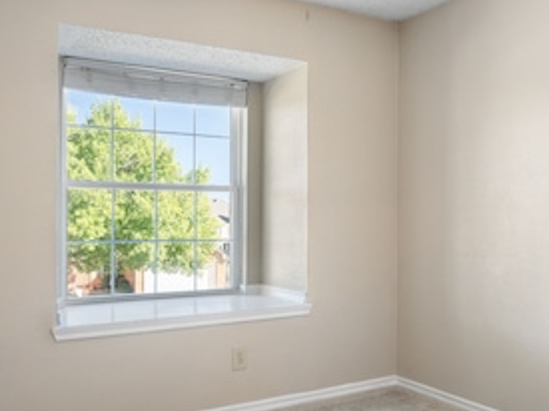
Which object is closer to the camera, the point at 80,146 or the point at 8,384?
the point at 8,384

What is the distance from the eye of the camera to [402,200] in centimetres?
390

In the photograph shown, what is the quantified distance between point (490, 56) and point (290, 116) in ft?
4.05

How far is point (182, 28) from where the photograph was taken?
3.29 metres

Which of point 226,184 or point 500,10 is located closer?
point 500,10

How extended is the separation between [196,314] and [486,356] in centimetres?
158

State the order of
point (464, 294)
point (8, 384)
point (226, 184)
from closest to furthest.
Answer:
point (8, 384) < point (464, 294) < point (226, 184)

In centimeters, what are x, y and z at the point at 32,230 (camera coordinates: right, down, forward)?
(-109, 12, 292)

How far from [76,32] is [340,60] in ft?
4.95

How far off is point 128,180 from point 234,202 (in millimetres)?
719

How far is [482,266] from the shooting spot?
3.29 meters

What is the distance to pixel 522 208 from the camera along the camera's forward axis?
10.1ft

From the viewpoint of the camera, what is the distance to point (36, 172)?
2.93 metres

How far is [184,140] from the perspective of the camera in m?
3.97

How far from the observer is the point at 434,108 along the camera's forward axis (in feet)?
12.0

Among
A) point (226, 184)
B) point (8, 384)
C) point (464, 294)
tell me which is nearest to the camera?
point (8, 384)

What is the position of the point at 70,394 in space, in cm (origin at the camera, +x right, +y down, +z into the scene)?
(-95, 90, 296)

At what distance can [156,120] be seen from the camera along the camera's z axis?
3.88m

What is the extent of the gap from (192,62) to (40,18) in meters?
0.90

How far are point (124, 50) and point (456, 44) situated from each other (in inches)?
72.2

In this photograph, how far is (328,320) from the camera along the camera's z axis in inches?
145

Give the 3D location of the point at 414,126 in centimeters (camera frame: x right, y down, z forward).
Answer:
(88, -49, 380)

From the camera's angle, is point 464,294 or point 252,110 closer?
point 464,294
